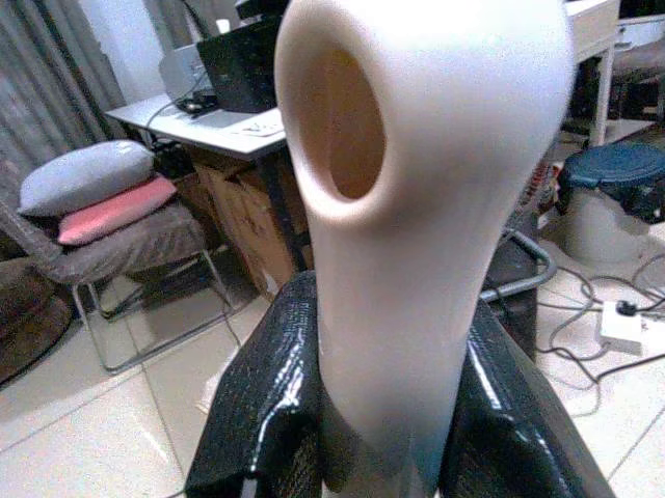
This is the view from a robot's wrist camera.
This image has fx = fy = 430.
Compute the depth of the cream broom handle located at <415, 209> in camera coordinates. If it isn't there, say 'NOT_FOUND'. Roughly 5.8 cm.
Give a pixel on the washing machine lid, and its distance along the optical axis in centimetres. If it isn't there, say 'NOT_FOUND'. NOT_FOUND
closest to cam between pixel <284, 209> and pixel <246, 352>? Pixel <246, 352>.
